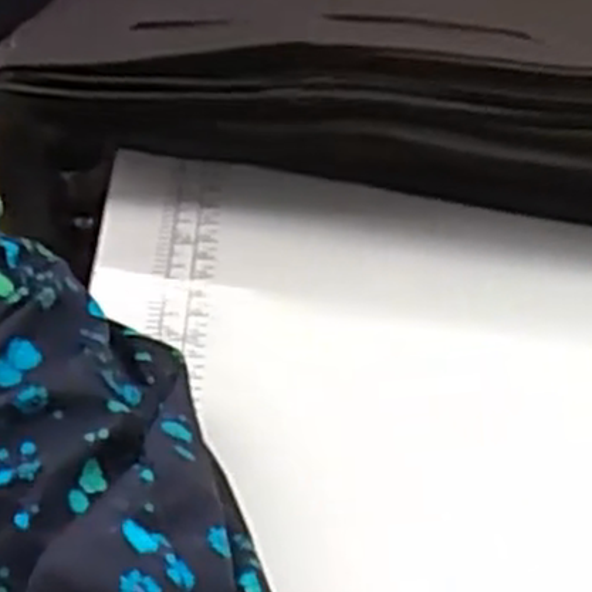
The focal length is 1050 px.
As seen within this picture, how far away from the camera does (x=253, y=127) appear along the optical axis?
1.327 feet

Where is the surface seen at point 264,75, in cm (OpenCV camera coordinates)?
(-1.1, -8.3, 40.5)

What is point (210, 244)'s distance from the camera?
424mm

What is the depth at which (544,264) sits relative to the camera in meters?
0.398

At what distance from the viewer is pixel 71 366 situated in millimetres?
294

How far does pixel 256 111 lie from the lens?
40.4cm

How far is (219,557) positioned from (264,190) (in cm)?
22.0

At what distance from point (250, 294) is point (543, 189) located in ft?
0.393

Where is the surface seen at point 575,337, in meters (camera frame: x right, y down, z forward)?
(0.102, 0.015, 0.373)

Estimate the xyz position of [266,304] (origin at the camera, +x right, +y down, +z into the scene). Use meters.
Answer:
(-0.011, 0.003, 0.407)

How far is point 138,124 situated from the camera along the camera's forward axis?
420 millimetres

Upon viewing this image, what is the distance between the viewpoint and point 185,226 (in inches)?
16.86

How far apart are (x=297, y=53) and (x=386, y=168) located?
56 millimetres

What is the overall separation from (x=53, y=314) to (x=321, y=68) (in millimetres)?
151

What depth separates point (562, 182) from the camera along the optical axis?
389mm

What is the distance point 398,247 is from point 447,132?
0.052 metres

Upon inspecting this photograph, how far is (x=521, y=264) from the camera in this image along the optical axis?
398 mm

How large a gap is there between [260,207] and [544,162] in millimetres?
119
